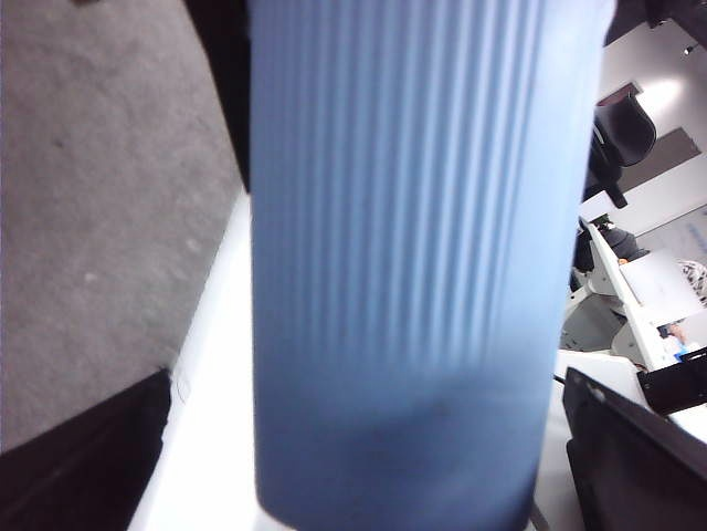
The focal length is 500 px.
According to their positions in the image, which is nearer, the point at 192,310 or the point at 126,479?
the point at 126,479

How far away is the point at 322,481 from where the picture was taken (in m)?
0.091

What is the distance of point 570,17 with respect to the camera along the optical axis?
0.076 meters

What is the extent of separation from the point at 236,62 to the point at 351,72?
7.8cm

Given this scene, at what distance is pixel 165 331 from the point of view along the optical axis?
1.067ft

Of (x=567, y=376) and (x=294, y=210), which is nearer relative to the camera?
(x=294, y=210)

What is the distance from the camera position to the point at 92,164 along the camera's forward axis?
0.343 m

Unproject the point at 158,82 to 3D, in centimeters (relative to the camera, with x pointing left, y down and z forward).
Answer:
(17.9, -15.6, 43.3)

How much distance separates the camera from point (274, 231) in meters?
0.087

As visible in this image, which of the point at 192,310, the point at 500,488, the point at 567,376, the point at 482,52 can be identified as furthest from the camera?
the point at 192,310

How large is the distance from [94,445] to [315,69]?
0.239ft

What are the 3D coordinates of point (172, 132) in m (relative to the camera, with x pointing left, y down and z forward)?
(0.161, -0.110, 0.417)

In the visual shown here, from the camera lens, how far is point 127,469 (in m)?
0.093

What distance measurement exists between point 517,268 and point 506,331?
1.1 centimetres

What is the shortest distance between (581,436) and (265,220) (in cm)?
7.6

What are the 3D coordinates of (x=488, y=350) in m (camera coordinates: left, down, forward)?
(-0.021, 0.015, 0.086)

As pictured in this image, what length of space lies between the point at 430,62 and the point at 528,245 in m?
0.033

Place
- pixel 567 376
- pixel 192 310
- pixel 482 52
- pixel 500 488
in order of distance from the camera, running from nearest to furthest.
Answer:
pixel 482 52 < pixel 500 488 < pixel 567 376 < pixel 192 310

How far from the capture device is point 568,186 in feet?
0.279

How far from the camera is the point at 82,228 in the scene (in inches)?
12.42

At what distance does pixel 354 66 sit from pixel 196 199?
1.161ft

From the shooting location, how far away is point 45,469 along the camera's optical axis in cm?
7.9
